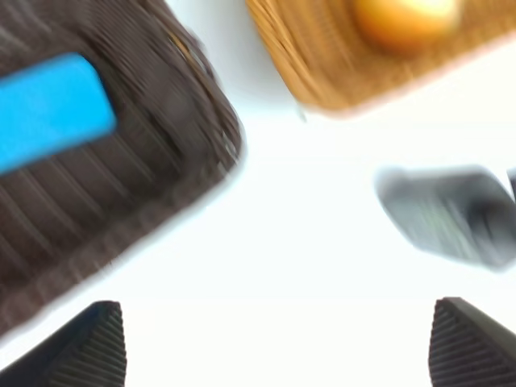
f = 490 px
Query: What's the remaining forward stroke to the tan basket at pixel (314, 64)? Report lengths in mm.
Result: roughly 243 millimeters
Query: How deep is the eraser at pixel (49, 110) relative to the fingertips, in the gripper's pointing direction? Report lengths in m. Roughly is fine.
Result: roughly 0.19 meters
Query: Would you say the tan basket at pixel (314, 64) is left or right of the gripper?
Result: right
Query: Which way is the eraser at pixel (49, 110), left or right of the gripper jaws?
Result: left
